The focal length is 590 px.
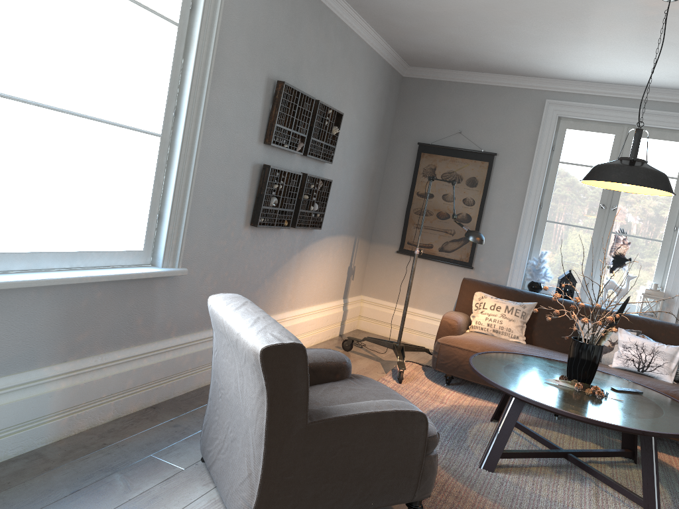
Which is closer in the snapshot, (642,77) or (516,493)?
(516,493)

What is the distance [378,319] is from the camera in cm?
609

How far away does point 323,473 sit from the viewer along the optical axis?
216 centimetres

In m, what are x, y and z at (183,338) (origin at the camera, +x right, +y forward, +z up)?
(-0.91, 3.44, -0.51)

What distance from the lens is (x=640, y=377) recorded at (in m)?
4.23

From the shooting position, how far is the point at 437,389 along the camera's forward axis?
4.47 metres

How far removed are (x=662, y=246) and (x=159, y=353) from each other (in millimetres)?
4317

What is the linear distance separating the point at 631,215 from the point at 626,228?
0.13 meters

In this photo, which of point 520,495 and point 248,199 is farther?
point 248,199

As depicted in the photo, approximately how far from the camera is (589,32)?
402cm

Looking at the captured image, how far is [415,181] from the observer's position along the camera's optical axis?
593 cm

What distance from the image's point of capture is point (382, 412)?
2.25 m

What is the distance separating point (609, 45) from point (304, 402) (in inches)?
141

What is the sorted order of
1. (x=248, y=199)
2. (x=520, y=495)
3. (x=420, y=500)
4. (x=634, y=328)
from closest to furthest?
1. (x=420, y=500)
2. (x=520, y=495)
3. (x=248, y=199)
4. (x=634, y=328)

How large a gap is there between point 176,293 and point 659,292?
157 inches

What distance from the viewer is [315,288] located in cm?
509

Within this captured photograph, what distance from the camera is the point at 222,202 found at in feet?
11.6

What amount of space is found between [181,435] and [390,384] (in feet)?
5.96

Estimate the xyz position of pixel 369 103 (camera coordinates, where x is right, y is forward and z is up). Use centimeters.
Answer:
(27, 533, 133)

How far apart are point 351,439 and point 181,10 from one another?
2215 millimetres

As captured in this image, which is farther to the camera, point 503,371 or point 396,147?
point 396,147

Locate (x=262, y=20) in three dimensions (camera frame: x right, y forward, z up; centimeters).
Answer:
(-46, 354, 139)

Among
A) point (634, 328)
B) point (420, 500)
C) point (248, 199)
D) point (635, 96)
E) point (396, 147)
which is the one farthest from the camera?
point (396, 147)
